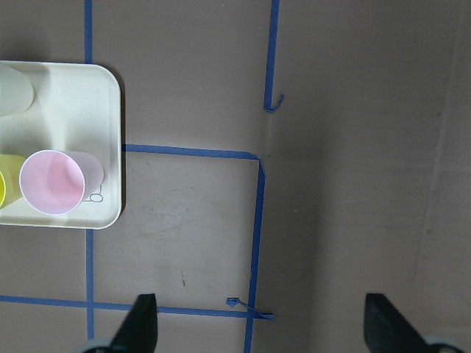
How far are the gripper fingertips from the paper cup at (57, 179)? 0.391 metres
